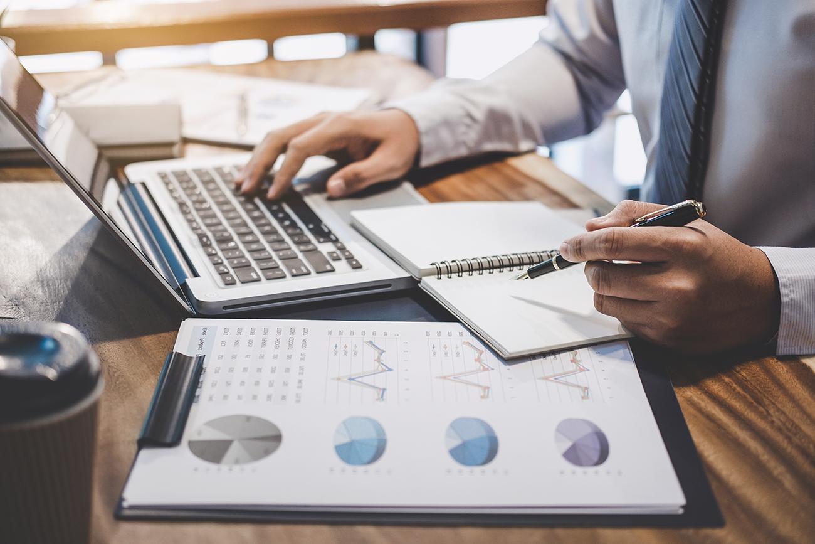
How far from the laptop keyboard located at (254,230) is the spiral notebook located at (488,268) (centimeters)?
Around 17.8 centimeters.
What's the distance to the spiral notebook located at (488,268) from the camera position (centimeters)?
Estimated at 72.4 centimeters.
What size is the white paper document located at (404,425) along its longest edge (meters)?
My estimate is 0.279 meters.
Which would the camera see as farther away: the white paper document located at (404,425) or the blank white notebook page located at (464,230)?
The blank white notebook page sits farther back.
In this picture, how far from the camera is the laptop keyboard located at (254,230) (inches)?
About 31.0 inches.
